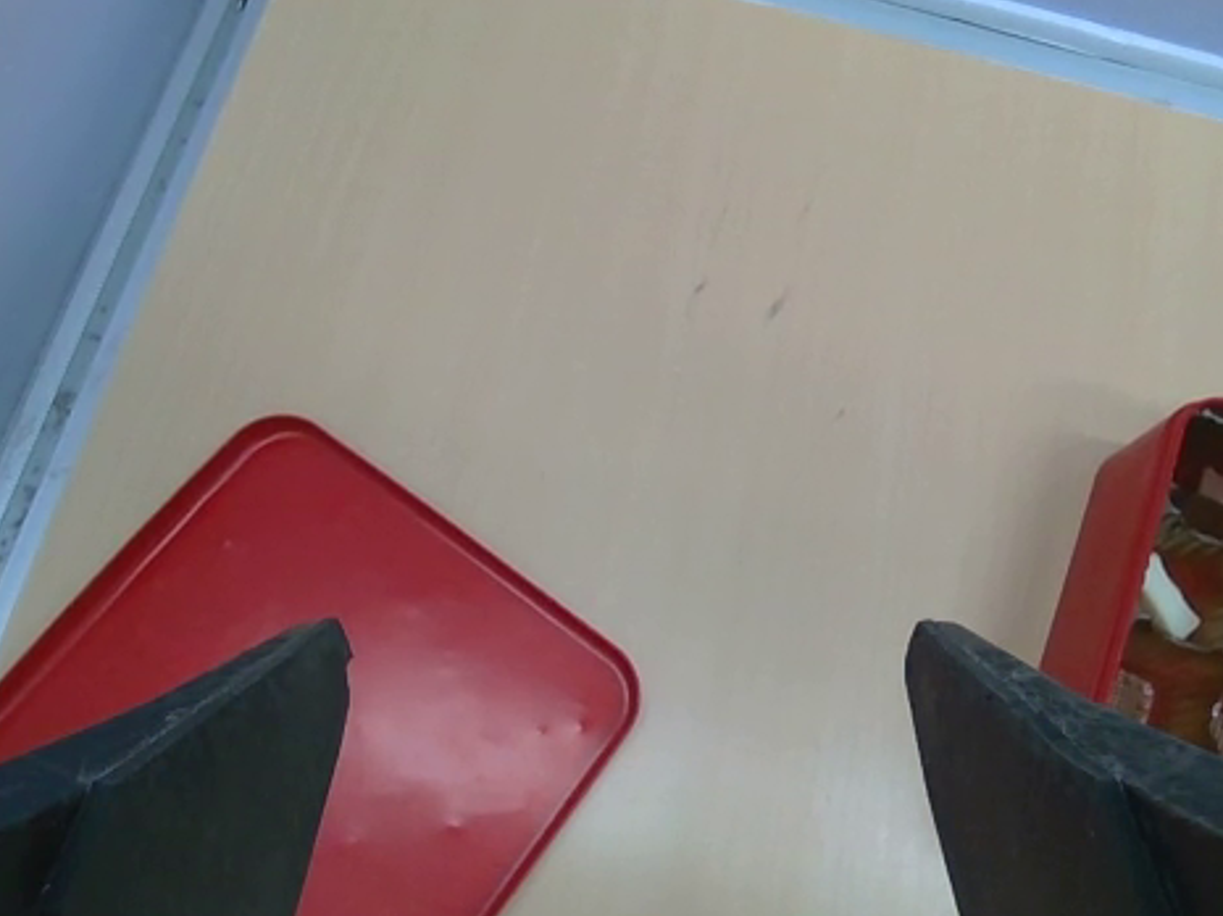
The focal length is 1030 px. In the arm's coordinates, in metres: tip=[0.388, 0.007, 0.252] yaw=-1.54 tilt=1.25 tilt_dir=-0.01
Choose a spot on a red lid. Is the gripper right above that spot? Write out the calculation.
Red lid: pixel (493, 704)
Spot straight below the gripper: (588, 801)
Gap right in the picture ≈ -0.035 m
Gap up in the picture ≈ 0.034 m
Picture right, in the arm's axes = (cos(yaw), sin(yaw)) = (cos(-1.54), sin(-1.54)) = (0.031, -1.000)
Picture up, in the arm's axes = (-sin(yaw), cos(yaw)) = (1.000, 0.031)
Move = gap right × picture right + gap up × picture up = -0.035 × (0.031, -1.000) + 0.034 × (1.000, 0.031) = (0.033, 0.036) m
Target = tip + move = (0.388, 0.007) + (0.033, 0.036) = (0.421, 0.043) m
Length of the move = √(0.033² + 0.036²) = 0.049 m
Lined up (within 0.02 m)? 0.049 ≥ 0.02, so no
